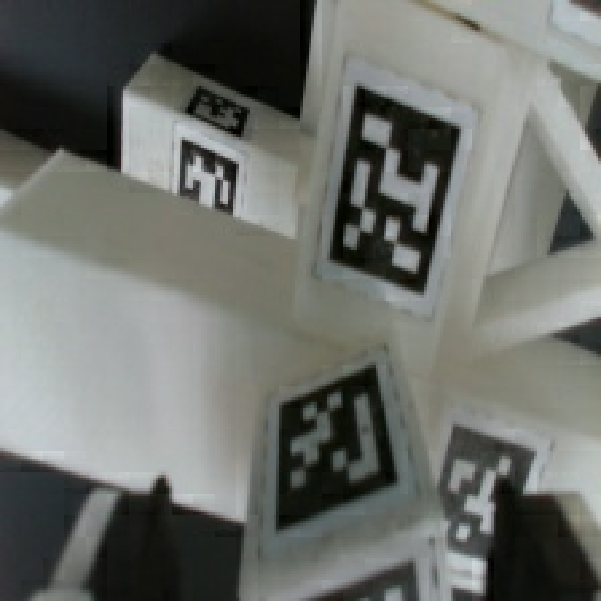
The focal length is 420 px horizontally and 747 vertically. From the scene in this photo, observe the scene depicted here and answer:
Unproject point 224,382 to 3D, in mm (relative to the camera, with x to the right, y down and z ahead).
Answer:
(-17, 10, 88)

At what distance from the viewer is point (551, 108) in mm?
84

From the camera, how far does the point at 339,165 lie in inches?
3.09

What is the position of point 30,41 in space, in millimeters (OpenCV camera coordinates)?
(-108, -56, 167)

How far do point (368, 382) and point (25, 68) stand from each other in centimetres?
16.4

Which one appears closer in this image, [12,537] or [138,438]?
[138,438]

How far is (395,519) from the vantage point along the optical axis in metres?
0.06

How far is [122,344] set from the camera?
0.283ft

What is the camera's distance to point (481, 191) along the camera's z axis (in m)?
0.09

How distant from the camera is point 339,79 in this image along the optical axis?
0.245ft

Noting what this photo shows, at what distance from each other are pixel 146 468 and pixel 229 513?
0.063ft

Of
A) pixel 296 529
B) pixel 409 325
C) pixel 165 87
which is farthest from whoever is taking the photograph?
pixel 165 87

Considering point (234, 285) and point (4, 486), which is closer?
point (234, 285)

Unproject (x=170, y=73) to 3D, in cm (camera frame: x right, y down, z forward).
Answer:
(-5.1, -4.8, 16.3)

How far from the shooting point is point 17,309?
0.09 m

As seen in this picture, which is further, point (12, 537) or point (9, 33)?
point (12, 537)

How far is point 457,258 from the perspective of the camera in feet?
0.27

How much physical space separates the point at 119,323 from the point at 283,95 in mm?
104

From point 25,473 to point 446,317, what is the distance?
0.21 m

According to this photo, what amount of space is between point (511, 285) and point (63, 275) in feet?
0.32

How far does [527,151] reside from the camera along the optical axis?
150 millimetres

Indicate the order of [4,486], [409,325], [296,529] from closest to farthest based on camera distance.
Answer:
[296,529], [409,325], [4,486]

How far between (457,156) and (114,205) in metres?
0.07
